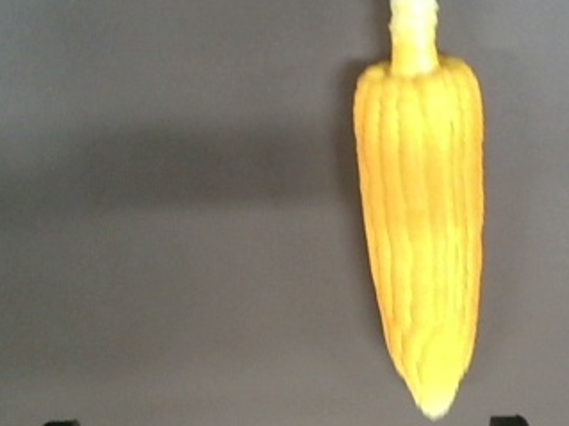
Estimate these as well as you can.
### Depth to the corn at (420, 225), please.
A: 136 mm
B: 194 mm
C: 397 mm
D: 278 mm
D

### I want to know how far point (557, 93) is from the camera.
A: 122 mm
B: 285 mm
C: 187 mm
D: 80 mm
B

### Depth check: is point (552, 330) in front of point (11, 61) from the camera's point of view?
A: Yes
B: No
B

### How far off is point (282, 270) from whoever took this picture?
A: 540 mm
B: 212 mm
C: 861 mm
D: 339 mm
D

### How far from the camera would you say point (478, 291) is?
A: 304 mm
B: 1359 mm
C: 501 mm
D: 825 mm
A

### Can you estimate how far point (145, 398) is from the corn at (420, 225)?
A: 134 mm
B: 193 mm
B

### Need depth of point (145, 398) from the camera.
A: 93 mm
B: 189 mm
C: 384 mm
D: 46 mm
C

